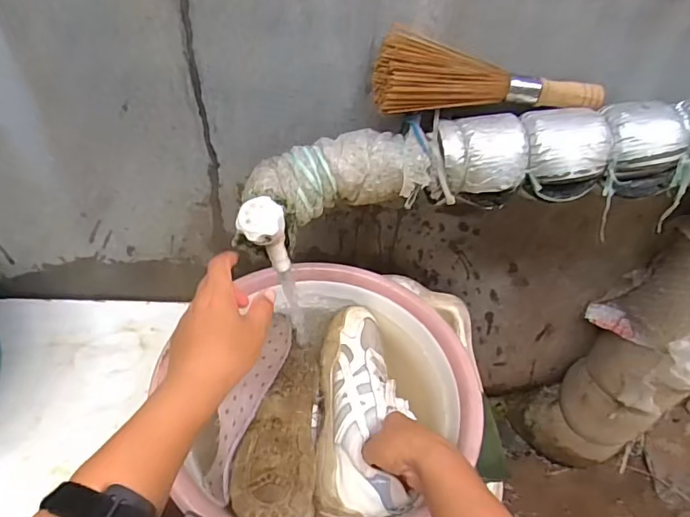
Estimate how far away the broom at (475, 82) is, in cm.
52.1
